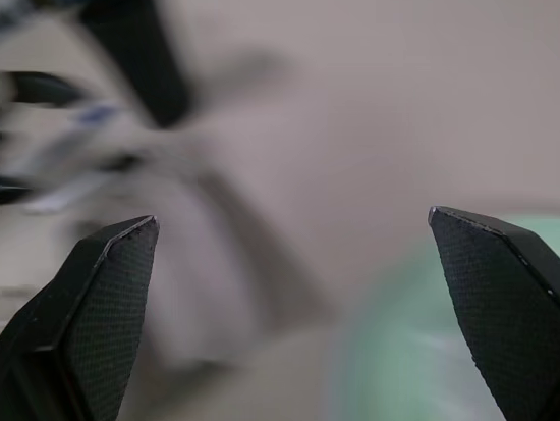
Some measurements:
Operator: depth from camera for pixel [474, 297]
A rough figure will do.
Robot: 0.09 meters.
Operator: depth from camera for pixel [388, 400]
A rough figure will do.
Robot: 0.19 meters.
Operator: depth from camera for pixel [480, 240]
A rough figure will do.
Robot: 0.08 meters.
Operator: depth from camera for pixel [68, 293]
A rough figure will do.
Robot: 0.06 meters.
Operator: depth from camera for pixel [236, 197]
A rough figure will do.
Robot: 0.31 meters.
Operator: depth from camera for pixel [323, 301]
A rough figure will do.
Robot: 0.24 meters.
